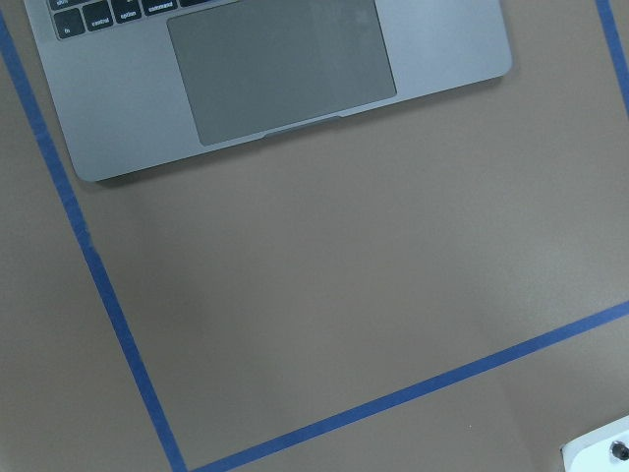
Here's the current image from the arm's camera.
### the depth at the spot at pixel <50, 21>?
29.4 centimeters

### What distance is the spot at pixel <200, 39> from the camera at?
30.0 centimeters

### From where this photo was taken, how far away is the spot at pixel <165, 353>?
32.0 centimeters

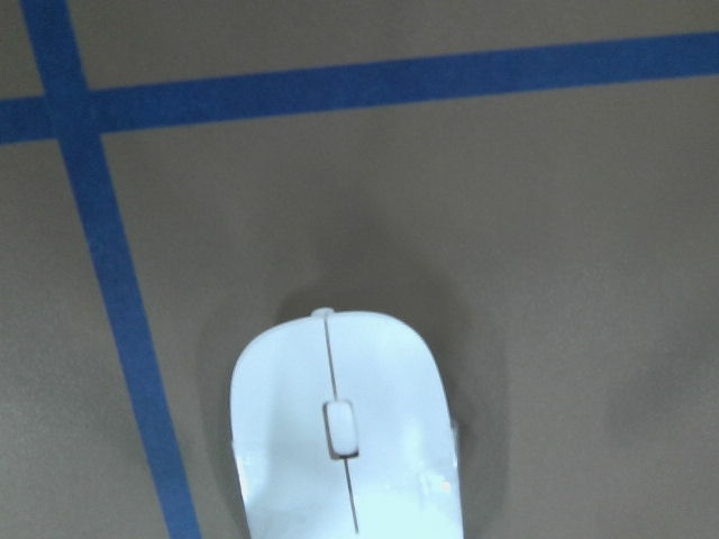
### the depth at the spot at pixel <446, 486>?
13.4 centimeters

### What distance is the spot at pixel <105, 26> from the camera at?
11.7 centimeters

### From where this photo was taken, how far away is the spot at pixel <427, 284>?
14.4 centimeters

